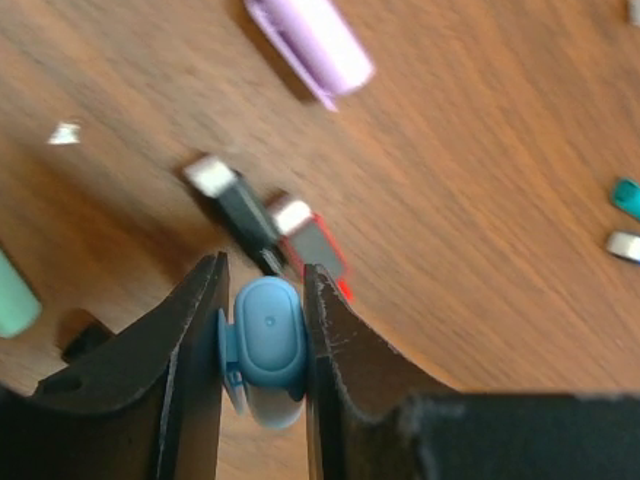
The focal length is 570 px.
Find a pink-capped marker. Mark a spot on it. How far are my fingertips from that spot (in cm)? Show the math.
Where the fingertips would meet: at (266, 275), depth ≈ 14.8 cm
Pink-capped marker: at (290, 5), depth ≈ 14.7 cm
Ahead = object depth − fingertip depth = 14.7 − 14.8 = -0.1 cm
Right of the fingertips ≈ 0.6 cm
Down from the fingertips ≈ -7.0 cm
Distance = √(ahead² + right² + down²) = √((-0.1)² + 0.6² + (-7.0)²) = 7.0 cm
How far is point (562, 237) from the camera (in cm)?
23.3
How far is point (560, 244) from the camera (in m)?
0.234
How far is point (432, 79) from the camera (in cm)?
19.3
